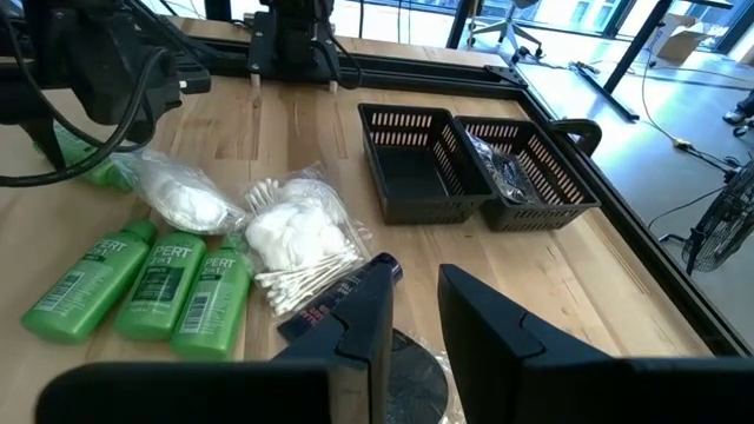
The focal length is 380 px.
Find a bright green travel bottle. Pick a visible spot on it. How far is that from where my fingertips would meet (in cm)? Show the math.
Where the fingertips would meet: pixel (422, 277), depth: about 10.9 cm
Bright green travel bottle: pixel (64, 317), depth: about 23.8 cm
Ahead = object depth - fingertip depth = 23.8 - 10.9 = 12.9 cm
Right of the fingertips: about -21.3 cm
Down from the fingertips: about 4.8 cm
Distance = sqrt(ahead^2 + right^2 + down^2) = sqrt(12.9^2 + (-21.3)^2 + 4.8^2) = 25.4 cm
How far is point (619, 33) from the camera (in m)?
3.63
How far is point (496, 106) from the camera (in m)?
0.61
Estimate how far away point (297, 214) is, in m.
0.32
